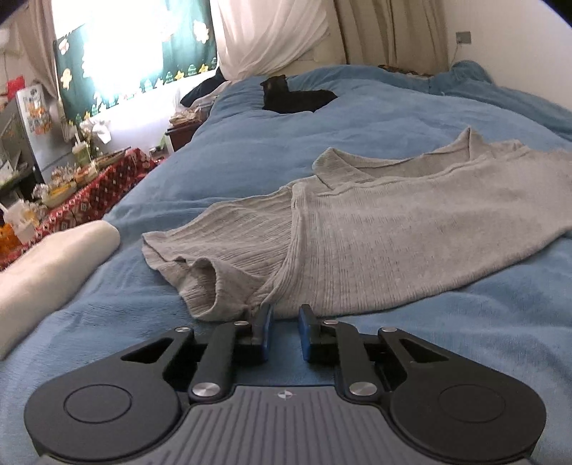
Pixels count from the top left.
**How far is point x=223, y=336 from me, looking through this camera?**
Looks like 0.092 m.

**point x=197, y=294 vs point x=80, y=247, which is further away**
Looks like point x=80, y=247.

**How much distance lies between point x=390, y=34 and point x=169, y=59, point to point?**
Close to 1.816 m.

**I'm trying to tell which is farther from the camera, point x=390, y=34 or point x=450, y=223.**
Point x=390, y=34, I'd say.

